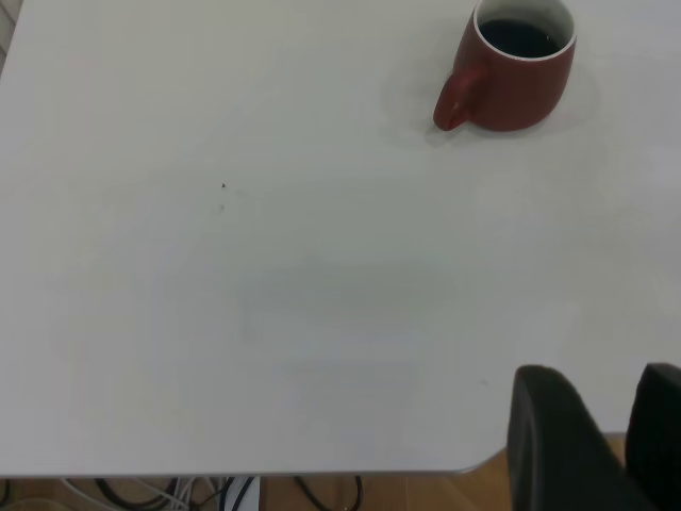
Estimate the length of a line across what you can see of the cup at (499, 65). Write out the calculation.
Real size ≈ 9.1 cm
Endpoints: (453, 65), (570, 65)
Size in pixels = 570 - 453 = 117 px
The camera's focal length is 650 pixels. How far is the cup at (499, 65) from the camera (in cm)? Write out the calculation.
Distance = focal length × real size / size in pixels = 650 × 9.1 / 117 = 50.6 cm
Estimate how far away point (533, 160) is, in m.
0.56
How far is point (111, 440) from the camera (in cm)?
46.9
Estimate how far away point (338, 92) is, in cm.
60.1
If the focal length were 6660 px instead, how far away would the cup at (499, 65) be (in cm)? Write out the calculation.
Distance = focal length × real size / size in pixels = 6660 × 9.1 / 117 = 518.0 cm
